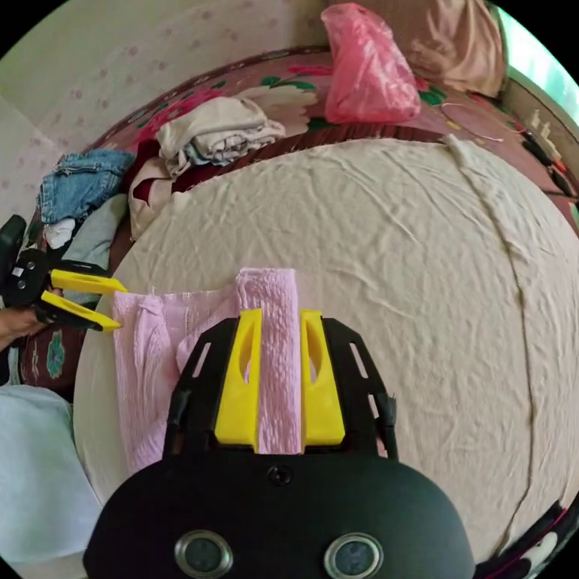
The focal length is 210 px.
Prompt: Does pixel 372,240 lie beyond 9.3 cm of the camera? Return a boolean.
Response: true

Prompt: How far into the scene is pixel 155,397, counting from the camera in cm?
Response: Roughly 19.4 cm.

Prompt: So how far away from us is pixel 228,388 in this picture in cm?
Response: Close to 6.9 cm.

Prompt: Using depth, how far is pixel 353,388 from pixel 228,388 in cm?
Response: Just about 4.7 cm.

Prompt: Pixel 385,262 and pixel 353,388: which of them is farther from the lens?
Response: Pixel 385,262, by depth.

